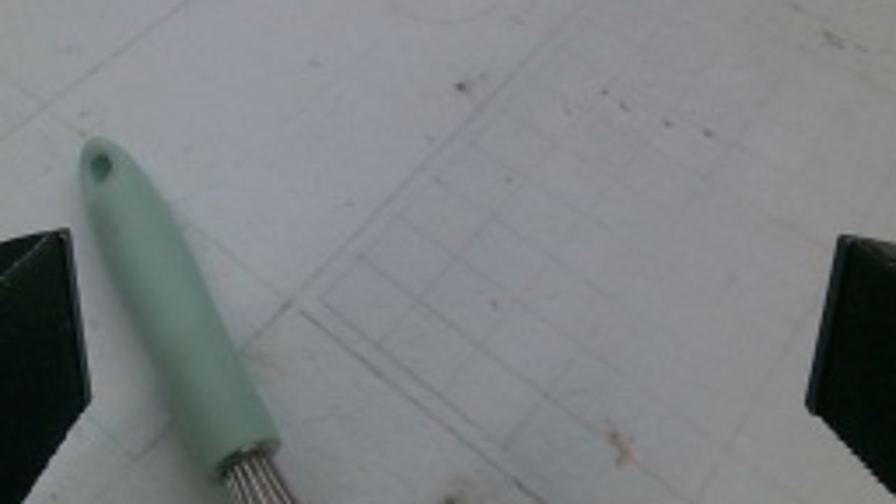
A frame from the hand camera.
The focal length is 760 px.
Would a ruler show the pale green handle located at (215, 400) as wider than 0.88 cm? yes
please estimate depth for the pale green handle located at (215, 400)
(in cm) ~19.8 cm
